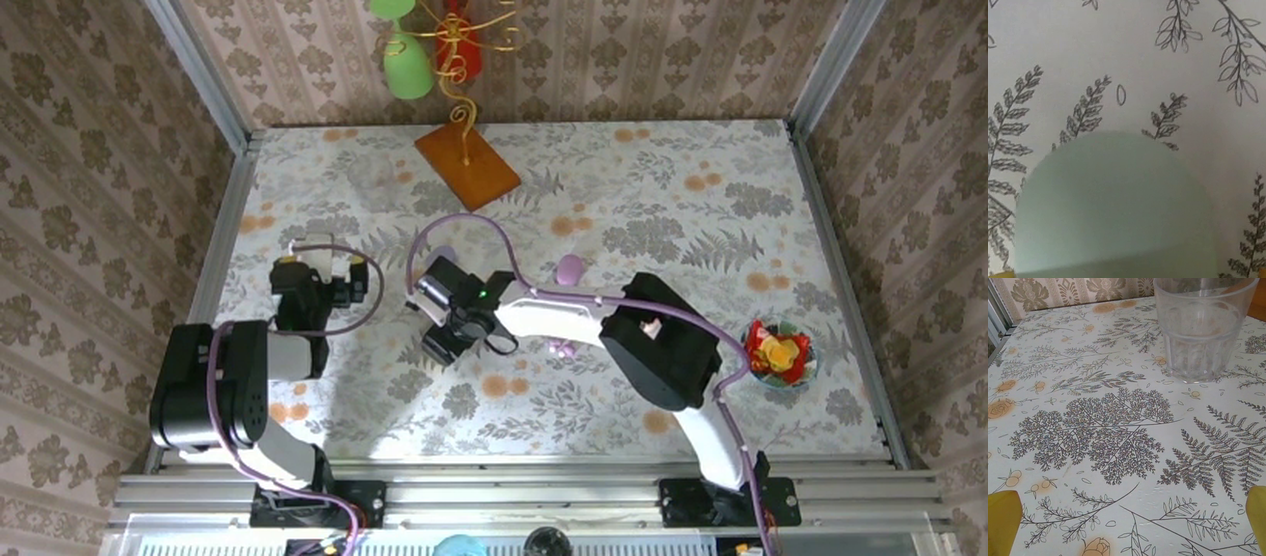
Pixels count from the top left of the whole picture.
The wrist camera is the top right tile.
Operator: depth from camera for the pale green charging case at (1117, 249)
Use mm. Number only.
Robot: 80
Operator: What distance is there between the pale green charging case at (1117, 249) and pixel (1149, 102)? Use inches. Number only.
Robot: 1.6
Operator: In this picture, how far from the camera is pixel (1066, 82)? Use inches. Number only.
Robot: 4.2
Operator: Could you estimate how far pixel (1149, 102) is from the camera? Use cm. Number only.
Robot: 10.4
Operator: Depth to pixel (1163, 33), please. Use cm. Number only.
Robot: 10.4
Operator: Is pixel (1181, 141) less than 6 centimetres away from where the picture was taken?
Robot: no
